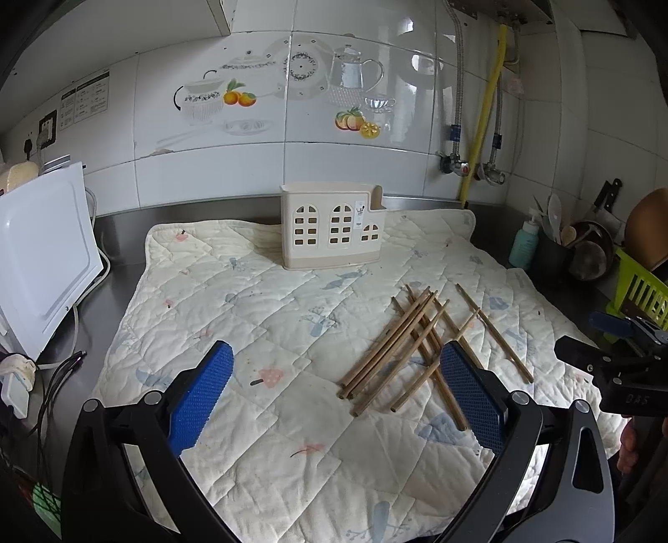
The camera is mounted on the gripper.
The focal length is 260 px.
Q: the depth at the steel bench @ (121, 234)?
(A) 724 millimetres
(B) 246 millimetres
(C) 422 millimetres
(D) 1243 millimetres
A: (C) 422 millimetres
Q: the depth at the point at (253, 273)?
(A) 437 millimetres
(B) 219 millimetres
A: (A) 437 millimetres
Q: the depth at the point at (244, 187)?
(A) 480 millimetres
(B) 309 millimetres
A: (A) 480 millimetres
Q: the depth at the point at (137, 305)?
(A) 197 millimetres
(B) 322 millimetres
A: (B) 322 millimetres
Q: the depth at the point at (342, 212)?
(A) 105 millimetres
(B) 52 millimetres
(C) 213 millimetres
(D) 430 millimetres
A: (D) 430 millimetres
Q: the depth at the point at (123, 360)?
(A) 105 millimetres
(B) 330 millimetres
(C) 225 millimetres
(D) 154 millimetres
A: (C) 225 millimetres
